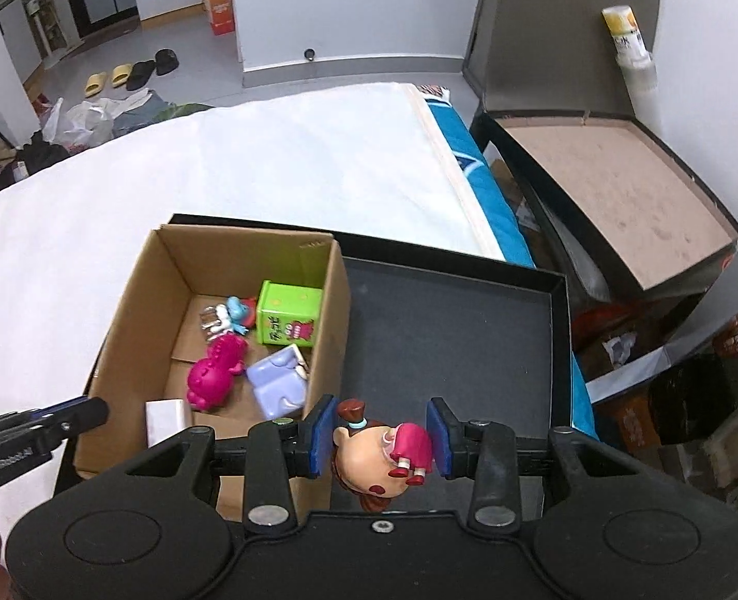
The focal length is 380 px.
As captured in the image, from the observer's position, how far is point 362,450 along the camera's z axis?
0.382ft

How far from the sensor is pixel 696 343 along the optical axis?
0.355 m

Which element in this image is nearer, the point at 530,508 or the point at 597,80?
the point at 530,508

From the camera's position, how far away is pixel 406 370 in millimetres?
328

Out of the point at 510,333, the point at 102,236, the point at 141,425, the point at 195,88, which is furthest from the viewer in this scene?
the point at 195,88

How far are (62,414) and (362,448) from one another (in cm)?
20.1

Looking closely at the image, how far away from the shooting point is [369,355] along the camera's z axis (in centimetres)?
33.4

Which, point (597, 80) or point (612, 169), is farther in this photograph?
point (597, 80)

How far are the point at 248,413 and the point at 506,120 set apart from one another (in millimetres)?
543

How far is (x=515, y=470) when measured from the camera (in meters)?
0.070

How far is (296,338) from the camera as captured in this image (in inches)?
11.66

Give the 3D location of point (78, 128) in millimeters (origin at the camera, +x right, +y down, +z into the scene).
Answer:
(-1034, -616, 979)

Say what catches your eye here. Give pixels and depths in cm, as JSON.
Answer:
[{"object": "figurine", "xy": [382, 454], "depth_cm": 11.5}, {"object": "black tray", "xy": [561, 333], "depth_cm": 32.7}, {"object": "cardboard box", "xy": [328, 343], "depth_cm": 25.4}]

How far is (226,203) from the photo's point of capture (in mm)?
424

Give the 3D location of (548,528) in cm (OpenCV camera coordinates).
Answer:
(2.8, 3.6, 4.8)

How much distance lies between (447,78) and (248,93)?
82.8 cm

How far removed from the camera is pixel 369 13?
1.176 m

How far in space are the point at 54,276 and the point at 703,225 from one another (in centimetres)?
99.4
